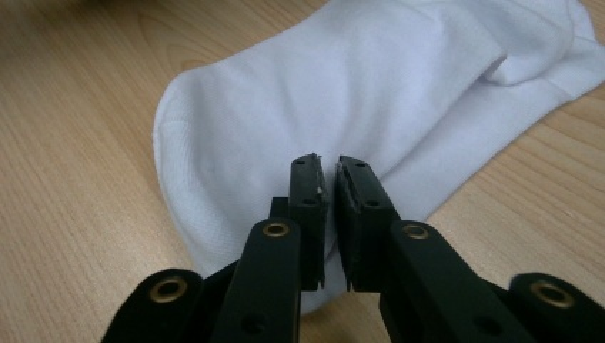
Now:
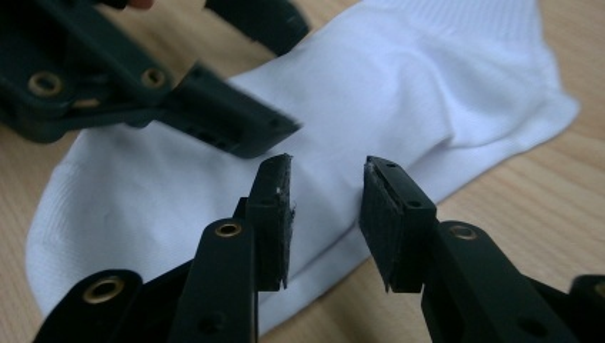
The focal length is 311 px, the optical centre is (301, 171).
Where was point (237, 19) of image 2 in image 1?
moved
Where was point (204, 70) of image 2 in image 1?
moved
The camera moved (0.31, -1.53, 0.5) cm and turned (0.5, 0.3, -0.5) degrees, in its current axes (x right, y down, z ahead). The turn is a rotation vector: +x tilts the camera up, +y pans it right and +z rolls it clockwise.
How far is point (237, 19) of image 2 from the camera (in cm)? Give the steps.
Same point in image 1: it moved, so can't triangulate
Estimated depth ≈ 13.0 cm
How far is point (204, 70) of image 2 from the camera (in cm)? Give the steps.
Same point in image 1: it moved, so can't triangulate
Estimated depth ≈ 9.0 cm
